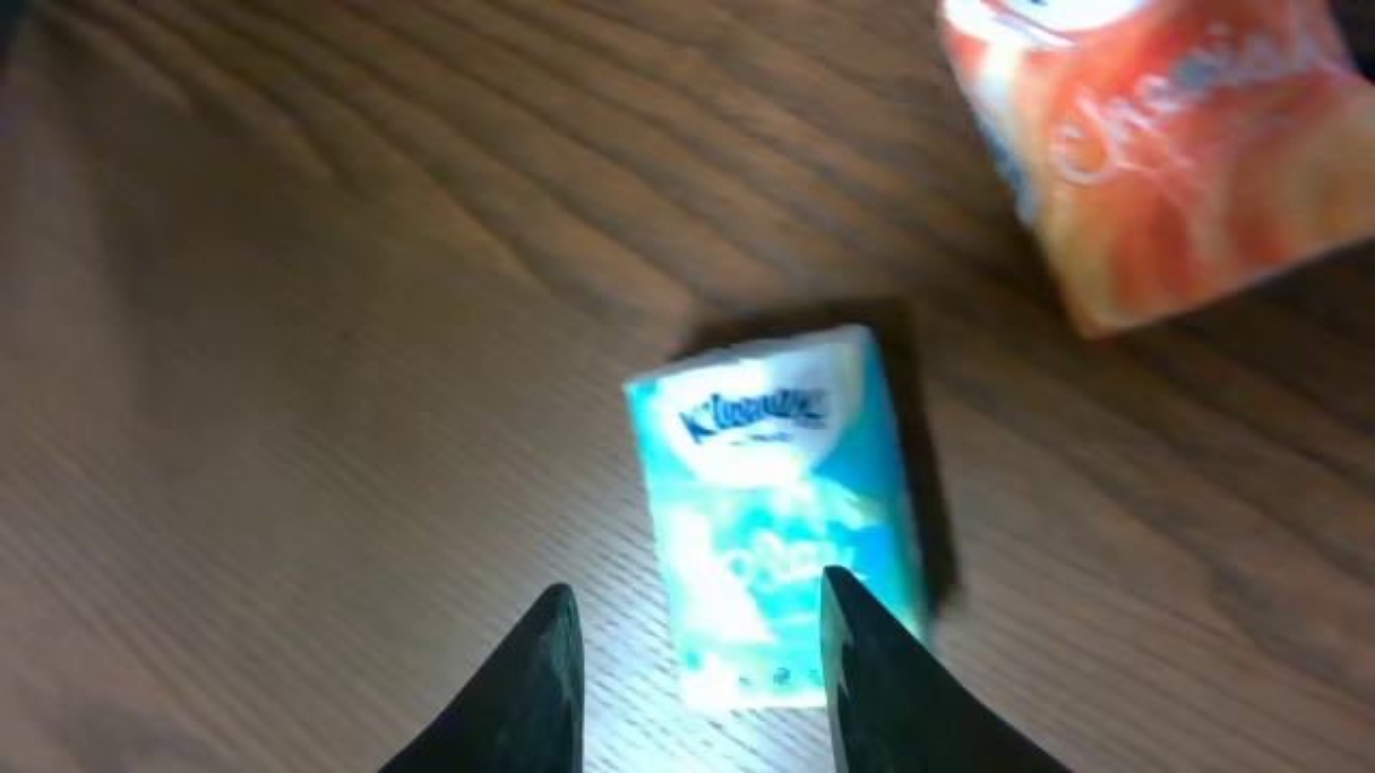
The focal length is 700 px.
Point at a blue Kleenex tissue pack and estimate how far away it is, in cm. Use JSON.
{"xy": [785, 516], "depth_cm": 13.7}
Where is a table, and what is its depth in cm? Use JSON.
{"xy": [323, 323], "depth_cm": 20.5}
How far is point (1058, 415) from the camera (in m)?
0.150
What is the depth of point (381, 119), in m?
0.197
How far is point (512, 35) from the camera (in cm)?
18.4
